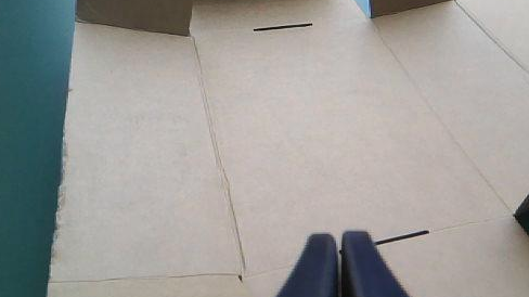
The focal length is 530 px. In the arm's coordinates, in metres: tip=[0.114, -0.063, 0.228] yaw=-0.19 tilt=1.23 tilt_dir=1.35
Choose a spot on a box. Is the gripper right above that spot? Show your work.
Box: pixel (318, 134)
Going straight down, the gripper lands: below the image
Offset right in the image: about 0.001 m
Offset up in the image: about 0.244 m
Image right, in the arm's axes = (cos(yaw), sin(yaw)) = (cos(-0.19), sin(-0.19)) = (0.982, -0.189)
Image up, in the arm's axes = (-sin(yaw), cos(yaw)) = (0.189, 0.982)
Move = offset right * image right + offset up * image up = 0.001 * (0.982, -0.189) + 0.244 * (0.189, 0.982) = (0.047, 0.239) m
New position = tip + move = (0.114, -0.063) + (0.047, 0.239) = (0.161, 0.176) m
Length of the move = sqrt(0.047^2 + 0.239^2) = 0.244 m
Lined up (within 0.02 m)? 0.244 >= 0.02, so no
